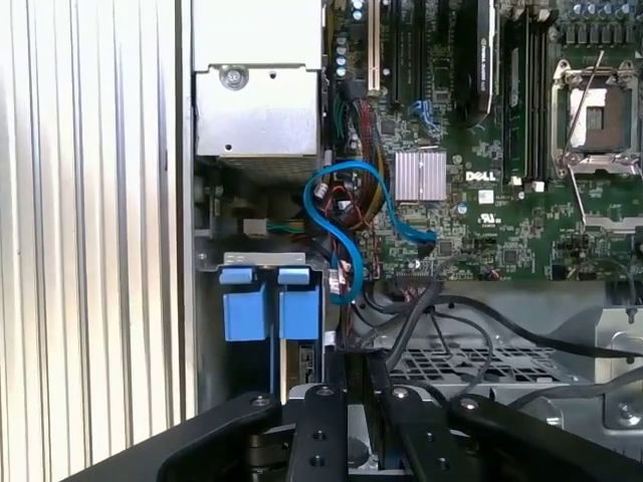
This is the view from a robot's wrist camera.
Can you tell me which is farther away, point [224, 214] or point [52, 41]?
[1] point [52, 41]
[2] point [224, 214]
1
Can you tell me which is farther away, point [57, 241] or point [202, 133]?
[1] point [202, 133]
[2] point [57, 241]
2
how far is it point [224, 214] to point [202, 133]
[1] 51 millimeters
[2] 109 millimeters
1
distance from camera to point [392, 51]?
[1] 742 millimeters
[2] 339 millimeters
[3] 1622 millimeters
2
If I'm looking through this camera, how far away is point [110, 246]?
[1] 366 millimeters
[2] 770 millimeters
1
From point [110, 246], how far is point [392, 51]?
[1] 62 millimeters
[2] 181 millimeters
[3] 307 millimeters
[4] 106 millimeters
3
